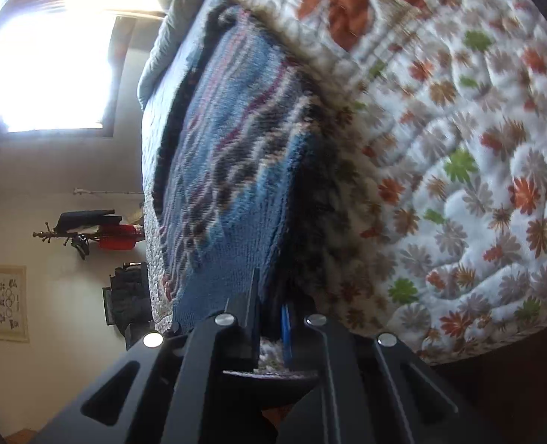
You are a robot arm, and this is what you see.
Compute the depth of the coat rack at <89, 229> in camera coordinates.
Roughly 174.2 centimetres.

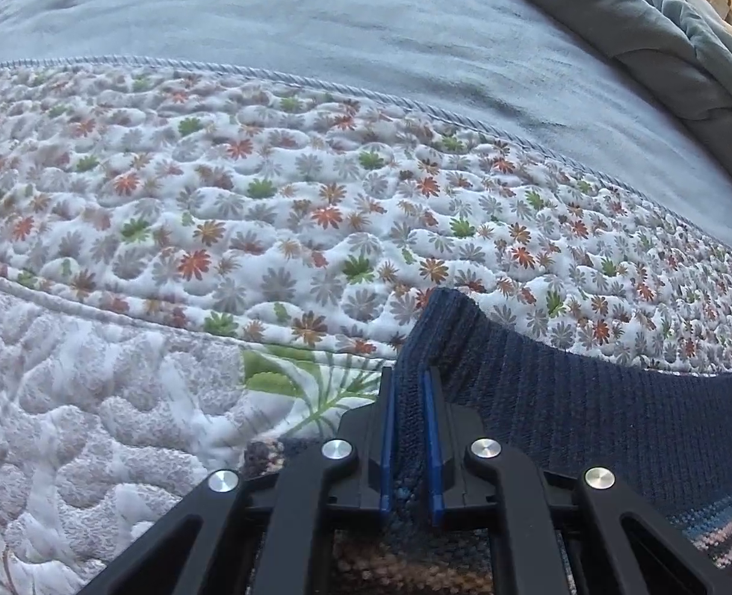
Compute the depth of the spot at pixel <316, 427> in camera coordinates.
Roughly 12.1 centimetres.

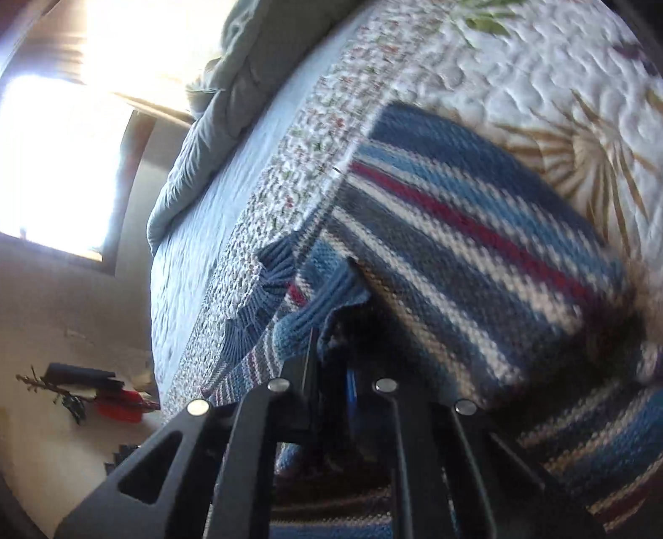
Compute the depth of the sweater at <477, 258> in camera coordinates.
Roughly 8.7 centimetres.

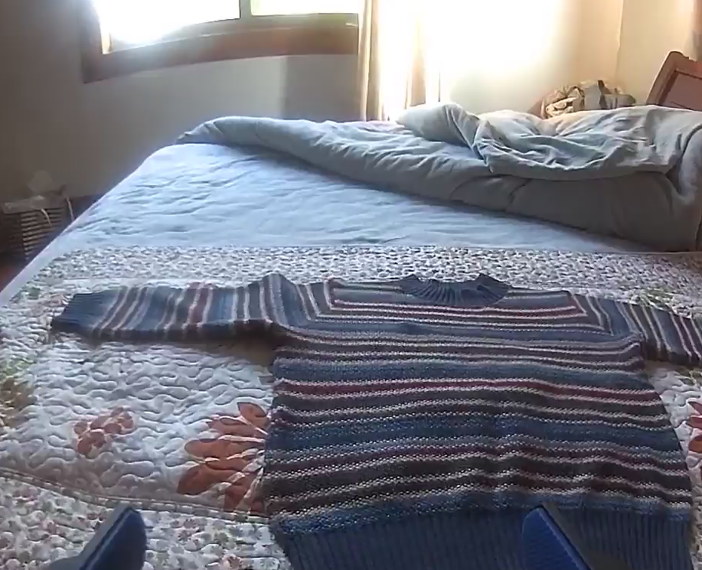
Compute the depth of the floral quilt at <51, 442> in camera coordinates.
Roughly 43.6 centimetres.

